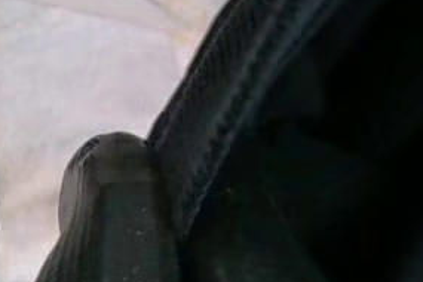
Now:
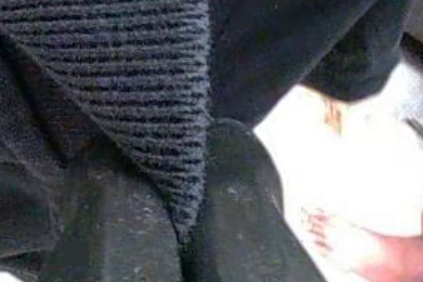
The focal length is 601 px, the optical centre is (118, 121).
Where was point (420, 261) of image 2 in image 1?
out of view
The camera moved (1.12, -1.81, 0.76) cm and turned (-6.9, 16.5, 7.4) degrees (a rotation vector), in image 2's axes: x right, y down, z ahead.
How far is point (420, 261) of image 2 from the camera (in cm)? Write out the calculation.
In image 1: out of view, so can't triangulate
Depth: about 96.0 cm
